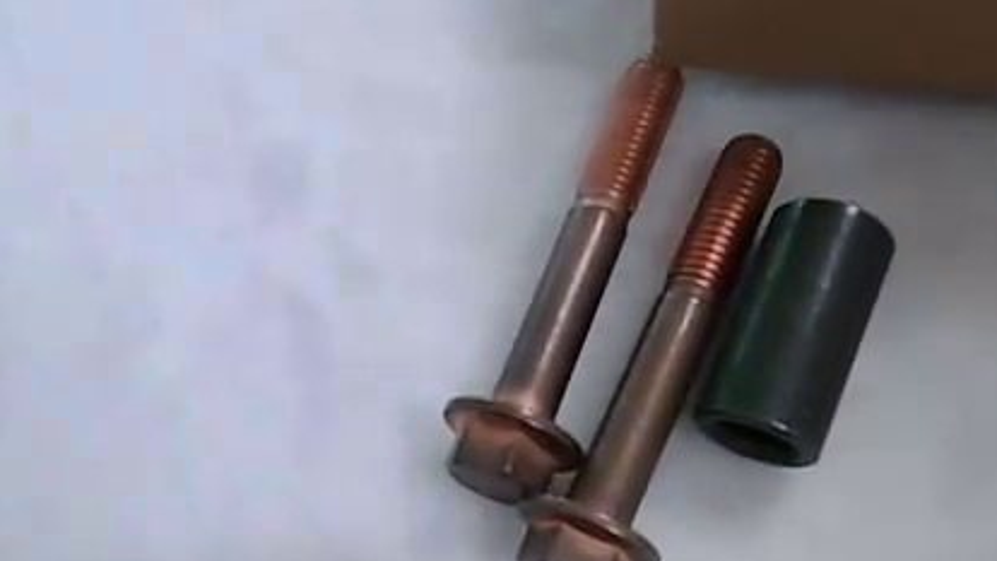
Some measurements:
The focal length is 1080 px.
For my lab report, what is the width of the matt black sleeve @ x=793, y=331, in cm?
About 1.8cm.
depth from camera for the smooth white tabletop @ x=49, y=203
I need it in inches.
About 7.6in.
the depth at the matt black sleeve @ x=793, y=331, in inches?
About 5.7in.
